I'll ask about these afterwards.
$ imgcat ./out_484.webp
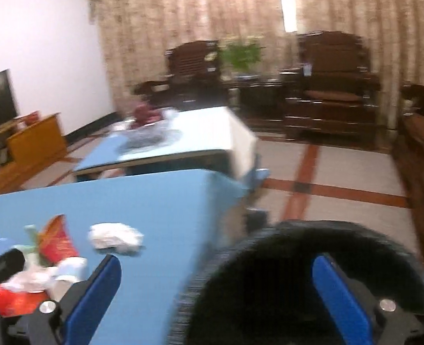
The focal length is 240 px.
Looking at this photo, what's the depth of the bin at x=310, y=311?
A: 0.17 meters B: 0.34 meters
B
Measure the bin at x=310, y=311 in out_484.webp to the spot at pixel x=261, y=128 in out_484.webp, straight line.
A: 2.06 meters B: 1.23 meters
A
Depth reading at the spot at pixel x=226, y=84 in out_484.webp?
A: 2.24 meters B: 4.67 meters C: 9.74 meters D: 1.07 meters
A
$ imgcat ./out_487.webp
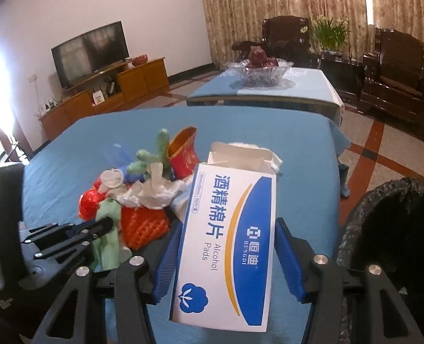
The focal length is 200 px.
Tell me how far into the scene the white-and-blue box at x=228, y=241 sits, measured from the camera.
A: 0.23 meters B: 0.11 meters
B
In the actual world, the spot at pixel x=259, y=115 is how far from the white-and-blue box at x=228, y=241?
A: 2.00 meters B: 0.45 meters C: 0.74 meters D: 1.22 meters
B
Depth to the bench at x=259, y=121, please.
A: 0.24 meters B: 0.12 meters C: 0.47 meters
C
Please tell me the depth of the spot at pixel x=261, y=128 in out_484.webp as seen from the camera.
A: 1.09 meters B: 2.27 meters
B
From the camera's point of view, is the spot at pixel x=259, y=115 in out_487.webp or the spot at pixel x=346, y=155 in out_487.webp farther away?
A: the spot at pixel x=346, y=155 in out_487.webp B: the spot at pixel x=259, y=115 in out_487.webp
A
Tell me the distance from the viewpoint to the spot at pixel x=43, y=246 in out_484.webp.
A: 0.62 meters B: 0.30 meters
B
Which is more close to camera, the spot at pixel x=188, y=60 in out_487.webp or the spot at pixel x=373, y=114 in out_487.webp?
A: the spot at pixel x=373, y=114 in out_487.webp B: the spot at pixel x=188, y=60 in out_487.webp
A
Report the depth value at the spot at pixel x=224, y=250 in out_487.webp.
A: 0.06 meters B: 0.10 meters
B
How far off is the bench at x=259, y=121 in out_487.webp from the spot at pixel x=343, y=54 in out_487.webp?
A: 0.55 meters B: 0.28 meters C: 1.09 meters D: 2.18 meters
D
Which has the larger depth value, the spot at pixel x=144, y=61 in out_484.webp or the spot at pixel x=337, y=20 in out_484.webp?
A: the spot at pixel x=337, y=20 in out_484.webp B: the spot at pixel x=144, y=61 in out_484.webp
B
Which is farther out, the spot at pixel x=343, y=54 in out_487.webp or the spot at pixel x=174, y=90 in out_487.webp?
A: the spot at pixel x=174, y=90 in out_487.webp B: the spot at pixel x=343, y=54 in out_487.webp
A
